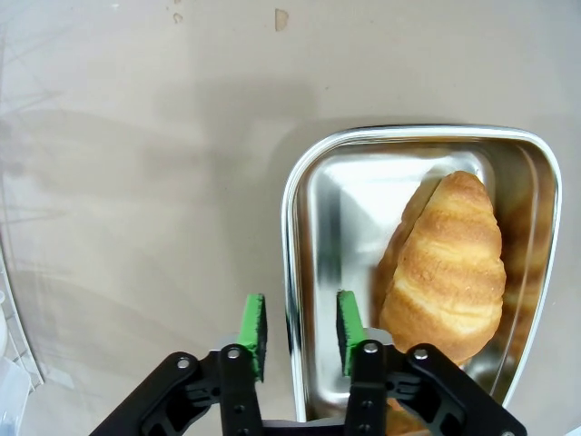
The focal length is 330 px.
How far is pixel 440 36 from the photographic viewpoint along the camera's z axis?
0.141 meters

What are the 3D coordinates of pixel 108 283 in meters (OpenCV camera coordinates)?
(-0.113, 0.039, 0.180)

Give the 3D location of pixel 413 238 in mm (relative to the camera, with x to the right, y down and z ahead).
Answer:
(58, 8, 147)

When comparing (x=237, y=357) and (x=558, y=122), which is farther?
(x=558, y=122)

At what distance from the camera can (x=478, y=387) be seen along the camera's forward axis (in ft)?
0.256

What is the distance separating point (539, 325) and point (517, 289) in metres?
0.100

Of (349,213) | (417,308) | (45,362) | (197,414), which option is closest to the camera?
(197,414)

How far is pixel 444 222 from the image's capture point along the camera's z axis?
0.445 feet

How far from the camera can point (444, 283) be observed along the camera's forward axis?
0.133 meters

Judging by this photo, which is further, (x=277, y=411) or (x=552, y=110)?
(x=277, y=411)

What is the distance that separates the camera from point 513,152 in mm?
132

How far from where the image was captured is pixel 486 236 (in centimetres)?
13.0

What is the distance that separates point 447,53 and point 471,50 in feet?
0.054

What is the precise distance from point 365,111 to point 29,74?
8.12 inches

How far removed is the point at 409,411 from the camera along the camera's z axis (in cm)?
9.6

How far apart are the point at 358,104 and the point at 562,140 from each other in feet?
0.457

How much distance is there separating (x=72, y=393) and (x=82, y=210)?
17.5 cm

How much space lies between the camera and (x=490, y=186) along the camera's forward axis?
0.508 feet

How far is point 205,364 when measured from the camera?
100 mm

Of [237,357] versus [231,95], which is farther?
[231,95]

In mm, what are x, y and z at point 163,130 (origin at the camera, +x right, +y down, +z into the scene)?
(-65, -46, 156)

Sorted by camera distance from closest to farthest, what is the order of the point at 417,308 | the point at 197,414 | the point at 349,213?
the point at 197,414 < the point at 417,308 < the point at 349,213

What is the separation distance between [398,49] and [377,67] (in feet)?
0.052
